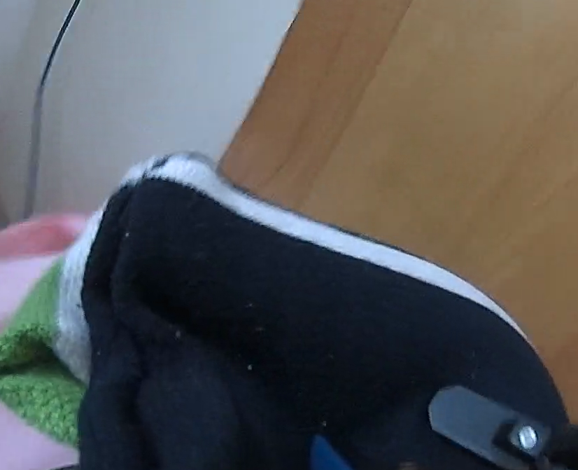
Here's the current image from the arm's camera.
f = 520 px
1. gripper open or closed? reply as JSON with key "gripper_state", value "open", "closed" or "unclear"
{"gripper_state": "unclear"}
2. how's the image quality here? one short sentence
The image is soft and a bit grainy, with fairly dim, even lighting.
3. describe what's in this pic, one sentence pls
A close-up of dark fabric with a white stripe along its edge, with green and pink fabric to the left, a wooden panel and a pale wall behind, and a grey part with a screw at the lower right.
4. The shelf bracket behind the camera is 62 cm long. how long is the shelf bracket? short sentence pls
The shelf bracket is 62 cm long.
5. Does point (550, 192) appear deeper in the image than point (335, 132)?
No.
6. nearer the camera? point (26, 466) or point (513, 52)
Point (26, 466).
